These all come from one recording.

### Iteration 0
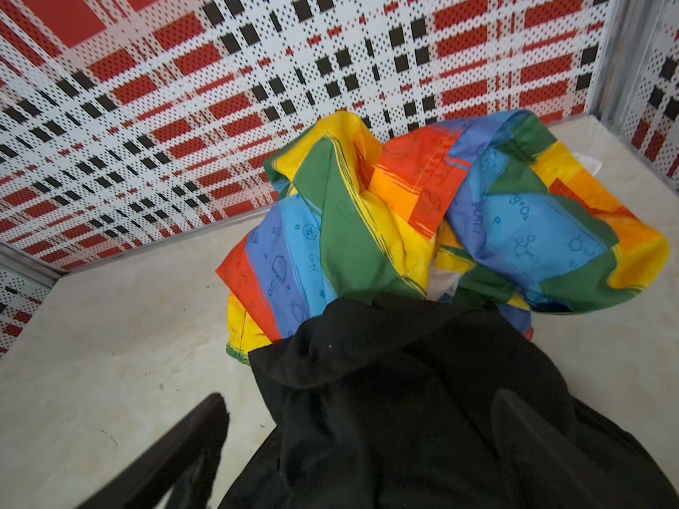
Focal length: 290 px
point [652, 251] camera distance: 22.4 cm.

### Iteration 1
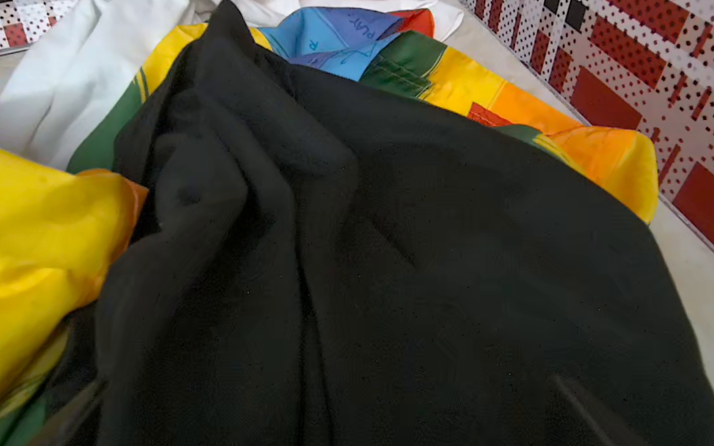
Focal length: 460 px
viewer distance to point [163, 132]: 17.6 cm.
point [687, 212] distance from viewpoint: 32.8 cm.
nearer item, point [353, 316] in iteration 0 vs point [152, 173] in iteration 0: Point [353, 316] in iteration 0.
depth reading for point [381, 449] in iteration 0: 15.6 cm.
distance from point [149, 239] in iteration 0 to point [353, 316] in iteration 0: 70.4 cm.
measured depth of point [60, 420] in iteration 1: 8.4 cm.
